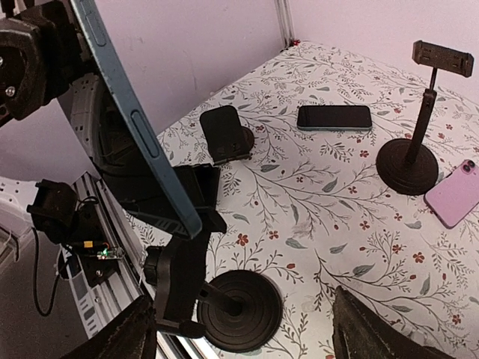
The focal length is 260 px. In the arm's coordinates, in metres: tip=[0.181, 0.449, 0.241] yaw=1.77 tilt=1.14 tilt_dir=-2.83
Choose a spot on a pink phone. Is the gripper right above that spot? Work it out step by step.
Pink phone: at (453, 198)
Spot straight below the gripper: (290, 336)
Offset right in the image ≈ 0.279 m
Offset up in the image ≈ 0.142 m
Image right, in the arm's axes = (cos(yaw), sin(yaw)) = (cos(1.77), sin(1.77)) = (-0.198, 0.980)
Image up, in the arm's axes = (-sin(yaw), cos(yaw)) = (-0.980, -0.198)
Move = offset right · image right + offset up · image up = 0.279 · (-0.198, 0.980) + 0.142 · (-0.980, -0.198) = (-0.194, 0.245) m
New position = tip + move = (0.181, 0.449) + (-0.194, 0.245) = (-0.013, 0.694) m
Distance to move = √((-0.194)² + 0.245²) = 0.313 m
Lined up (within 0.02 m)? 0.313 ≥ 0.02, so no
